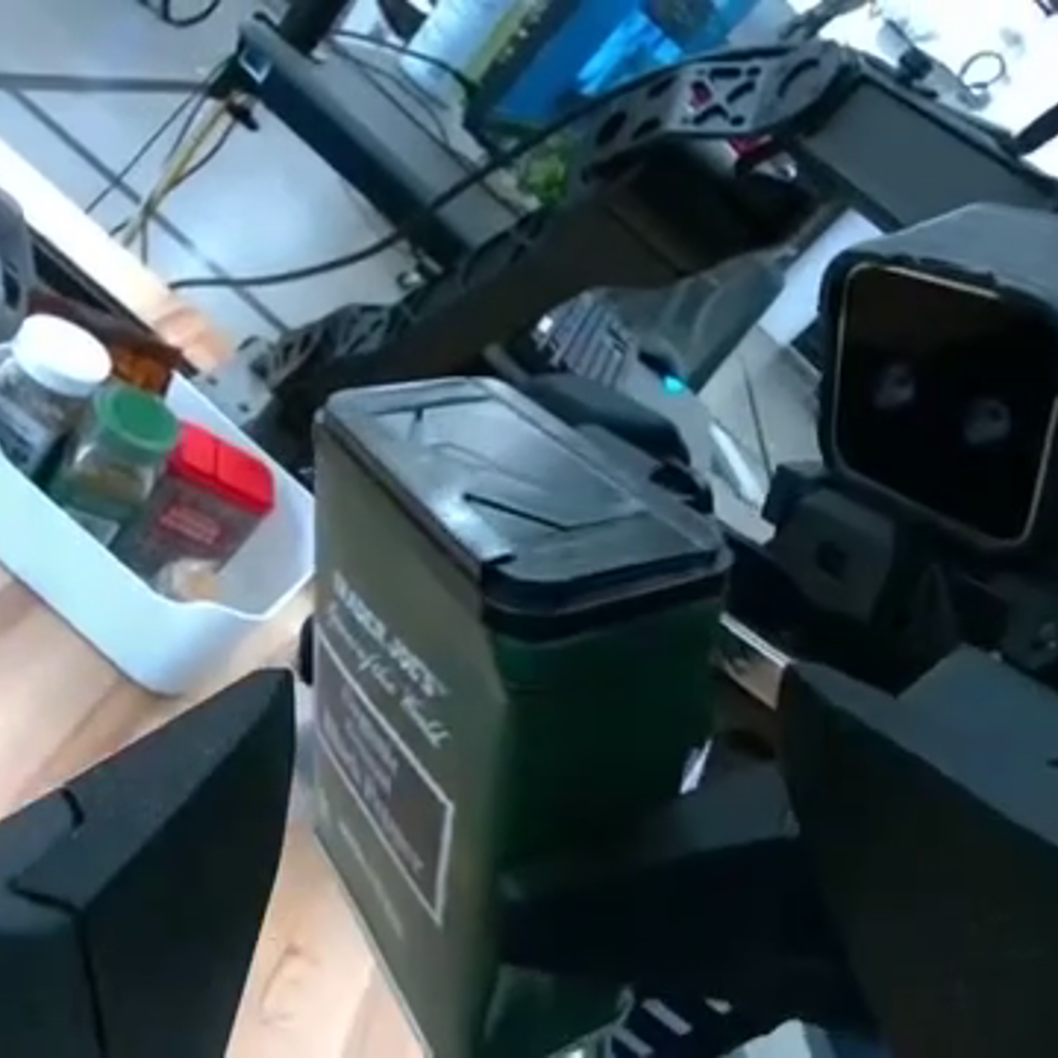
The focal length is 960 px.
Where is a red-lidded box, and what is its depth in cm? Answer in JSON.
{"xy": [216, 495], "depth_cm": 52.6}
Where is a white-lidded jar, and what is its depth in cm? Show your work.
Pixel: (57, 365)
Edge pixels: (1, 441), (80, 328)
Size in pixels = sqrt((80 - 1)^2 + (441 - 328)^2) = 138 px
True size: about 6.8 cm
Distance from the camera = focal length * true size / size in pixels = 960 * 6.8 / 138 = 47.3 cm
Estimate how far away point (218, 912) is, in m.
0.082
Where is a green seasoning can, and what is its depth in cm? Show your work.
Pixel: (110, 468)
Edge pixels: (79, 525), (149, 395)
Size in pixels = sqrt((149 - 79)^2 + (525 - 395)^2) = 148 px
True size: about 7.5 cm
Distance from the camera = focal length * true size / size in pixels = 960 * 7.5 / 148 = 48.6 cm
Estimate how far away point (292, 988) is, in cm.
44.1
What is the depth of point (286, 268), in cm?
318.5
